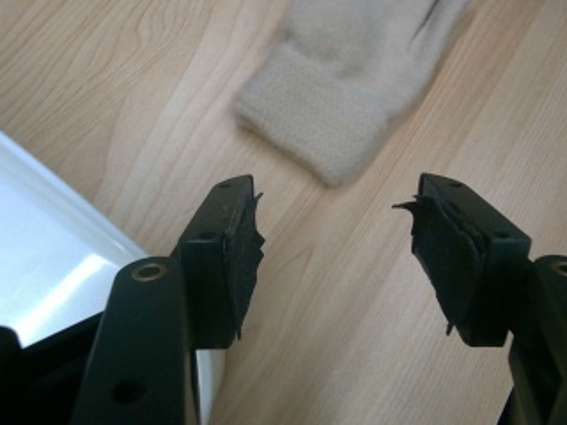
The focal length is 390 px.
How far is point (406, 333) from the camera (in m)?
0.20
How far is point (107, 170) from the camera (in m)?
0.20
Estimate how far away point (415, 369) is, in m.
0.19
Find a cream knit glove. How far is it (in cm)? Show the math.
Location: (344, 75)
Opposite edges: (284, 24), (413, 101)
Size in pixels = √((413 - 284)² + (101 - 24)²) = 150 px
Physical size ≈ 8.4 cm
Distance from the camera = focal length × physical size / size in pixels = 390 × 8.4 / 150 = 21.8 cm
